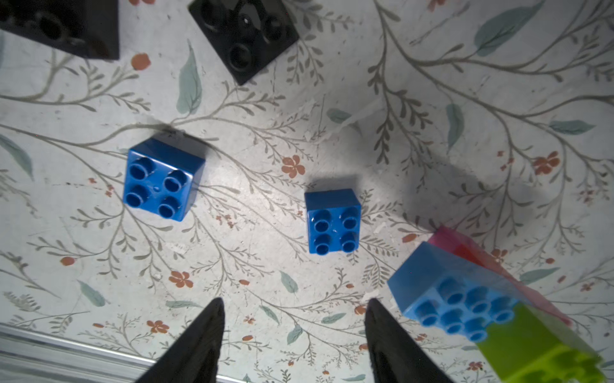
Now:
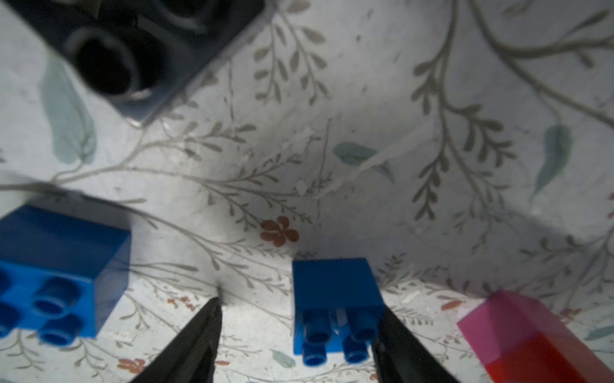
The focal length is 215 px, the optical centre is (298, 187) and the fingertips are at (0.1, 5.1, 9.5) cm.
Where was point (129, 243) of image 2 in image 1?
[202, 168]
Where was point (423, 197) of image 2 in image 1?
[380, 147]
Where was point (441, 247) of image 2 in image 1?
[396, 185]
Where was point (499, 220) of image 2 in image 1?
[430, 167]
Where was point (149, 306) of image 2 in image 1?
[203, 221]
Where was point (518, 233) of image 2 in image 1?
[445, 178]
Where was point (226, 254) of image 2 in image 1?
[259, 181]
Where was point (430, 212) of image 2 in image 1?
[385, 158]
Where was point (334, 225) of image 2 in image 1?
[326, 163]
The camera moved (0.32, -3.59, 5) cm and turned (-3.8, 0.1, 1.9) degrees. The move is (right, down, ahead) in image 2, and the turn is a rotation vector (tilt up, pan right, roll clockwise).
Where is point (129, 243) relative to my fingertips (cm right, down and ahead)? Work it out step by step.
In image 1: (202, 168)
Lens distortion: small
With the camera's turn undone = (202, 168) rotated by (3.8, -0.1, -1.9) degrees = (200, 157)
Parallax in y = 157 - 243 = -86 px
Pixels from centre = 157 - 187 = -30 px
Depth = (focal length * move down - pixels from centre * move ahead) / parallax = (215 * (-3.59) - (-30) * 5) / (-86) = (-771.85 - (-150)) / (-86) = -621.85 / (-86) = 7.2 cm
Right of the camera = (x - centre x) * depth / focal length = (129 - 298) * 7.2 / 215 = -5.7 cm
Down from the camera = (y - centre y) * depth / focal length = (243 - 187) * 7.2 / 215 = 1.9 cm
From the fingertips = (right, down, depth) - fingertips = (-5.7, 1.9, 7.2) - (0.1, 5.1, 9.5) = (-5.8, -3.2, -2.3) cm
Between the fingers? no
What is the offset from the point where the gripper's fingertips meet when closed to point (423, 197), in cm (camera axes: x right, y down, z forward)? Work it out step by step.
In image 1: (380, 147)
Lens distortion: small
With the camera's turn undone = (380, 147) rotated by (3.8, -0.1, -1.9) degrees = (379, 129)
Parallax in y = 129 - 197 = -68 px
Pixels from centre = 129 - 187 = -58 px
Depth = (focal length * move down - pixels from centre * move ahead) / parallax = (215 * (-3.59) - (-58) * 5) / (-68) = (-771.85 - (-290)) / (-68) = -481.85 / (-68) = 7.1 cm
Right of the camera = (x - centre x) * depth / focal length = (423 - 298) * 7.1 / 215 = 4.1 cm
Down from the camera = (y - centre y) * depth / focal length = (197 - 187) * 7.1 / 215 = 0.3 cm
From the fingertips = (right, down, depth) - fingertips = (4.1, 0.3, 7.1) - (0.1, 5.1, 9.5) = (4.0, -4.8, -2.4) cm
Between the fingers? no
